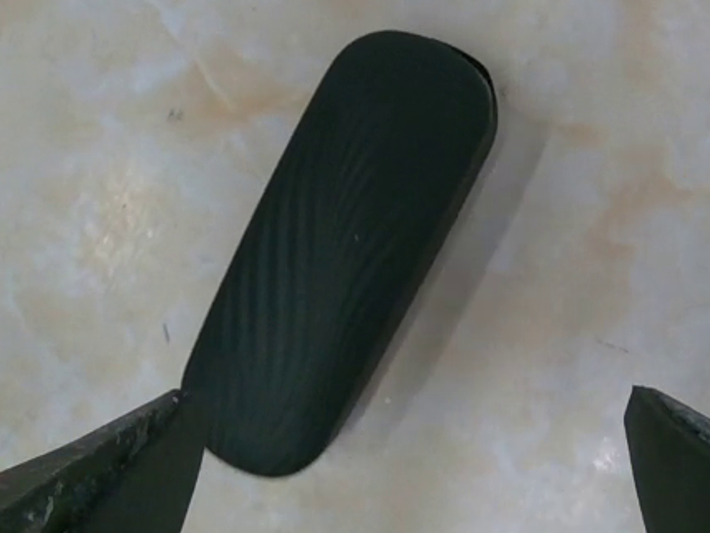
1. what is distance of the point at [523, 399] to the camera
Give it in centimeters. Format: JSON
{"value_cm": 26.0}
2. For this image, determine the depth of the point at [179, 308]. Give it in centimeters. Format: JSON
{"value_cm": 28.7}
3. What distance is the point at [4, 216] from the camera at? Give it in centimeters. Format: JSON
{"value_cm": 30.2}
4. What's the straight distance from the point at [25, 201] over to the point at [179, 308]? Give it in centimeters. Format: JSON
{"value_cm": 7.6}
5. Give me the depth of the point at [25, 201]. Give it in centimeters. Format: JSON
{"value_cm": 30.0}
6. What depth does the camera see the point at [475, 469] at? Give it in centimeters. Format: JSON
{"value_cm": 26.4}
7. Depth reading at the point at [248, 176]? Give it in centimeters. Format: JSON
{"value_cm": 28.1}
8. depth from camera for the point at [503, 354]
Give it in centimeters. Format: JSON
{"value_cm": 26.2}
